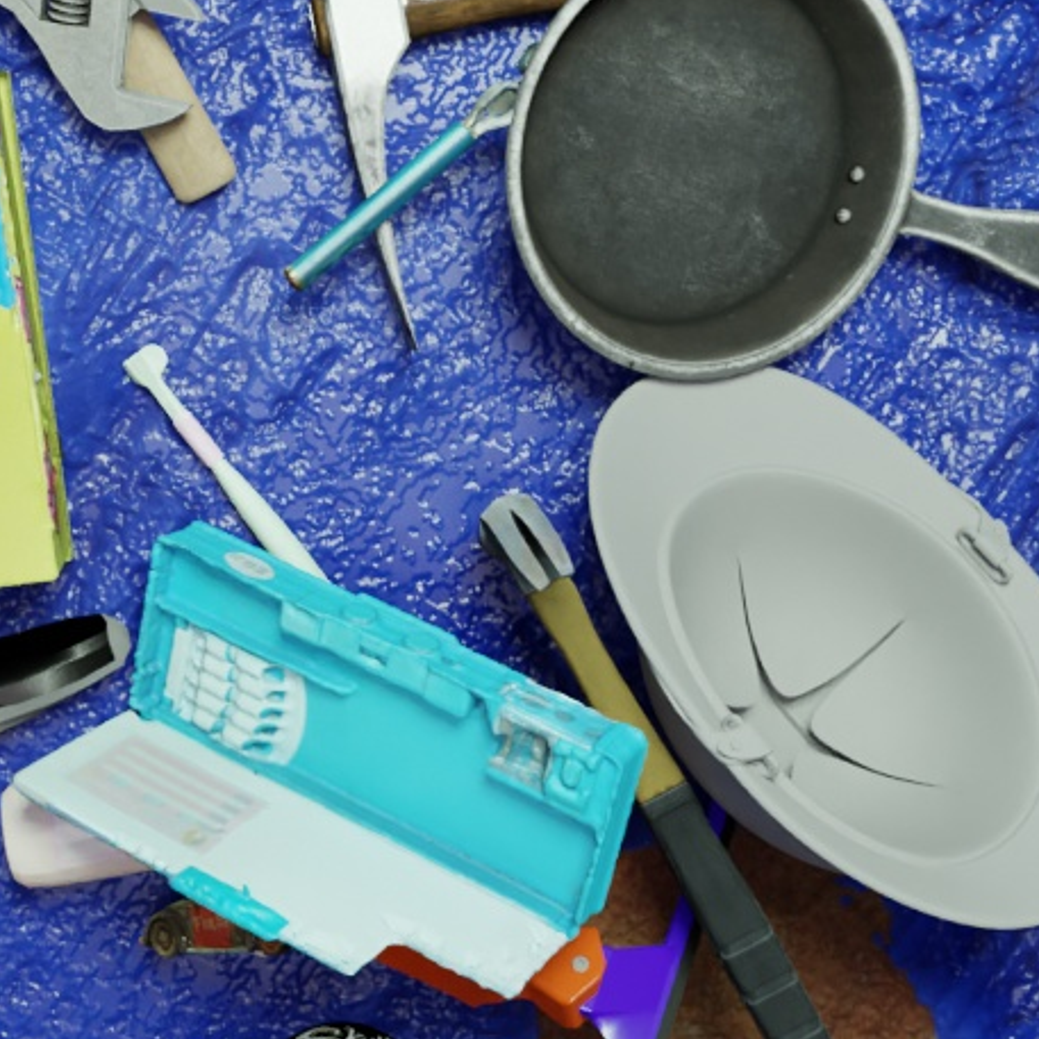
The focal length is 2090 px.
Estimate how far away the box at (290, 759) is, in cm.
83.8
